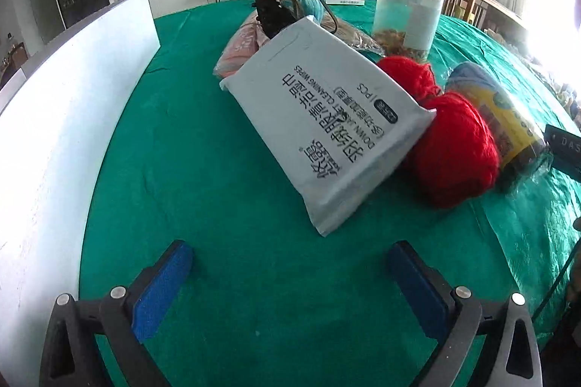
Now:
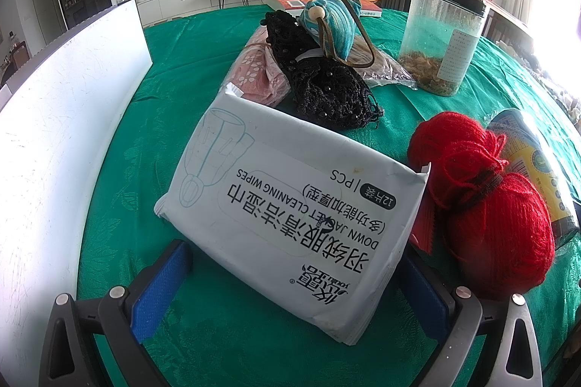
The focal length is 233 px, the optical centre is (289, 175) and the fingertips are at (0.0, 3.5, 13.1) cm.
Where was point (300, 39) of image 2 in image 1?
[282, 16]
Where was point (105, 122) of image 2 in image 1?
[120, 92]
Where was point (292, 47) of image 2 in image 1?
[275, 22]
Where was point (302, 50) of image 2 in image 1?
[284, 24]
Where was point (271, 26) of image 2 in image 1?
[259, 7]
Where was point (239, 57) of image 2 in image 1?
[235, 34]
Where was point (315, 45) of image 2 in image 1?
[293, 19]
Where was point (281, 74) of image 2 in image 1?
[268, 39]
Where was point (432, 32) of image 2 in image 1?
[399, 10]
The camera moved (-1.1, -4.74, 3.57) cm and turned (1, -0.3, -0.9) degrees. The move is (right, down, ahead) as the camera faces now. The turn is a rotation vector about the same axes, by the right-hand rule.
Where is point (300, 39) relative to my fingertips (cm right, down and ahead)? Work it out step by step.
In image 1: (282, 16)
Lens distortion: too large to triangulate
Depth: about 14.8 cm
Right of the camera: about 0.8 cm
Down from the camera: about -9.9 cm
Offset = (right, down, depth) - fingertips = (0.8, -9.9, 14.8) - (0.0, 3.5, 13.1) = (0.8, -13.4, 1.7) cm
Between the fingers? no
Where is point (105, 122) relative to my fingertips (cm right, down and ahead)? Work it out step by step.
In image 1: (120, 92)
Lens distortion: too large to triangulate
Depth: about 14.8 cm
Right of the camera: about -15.5 cm
Down from the camera: about -4.6 cm
Offset = (right, down, depth) - fingertips = (-15.5, -4.6, 14.8) - (0.0, 3.5, 13.1) = (-15.5, -8.1, 1.7) cm
Between the fingers? no
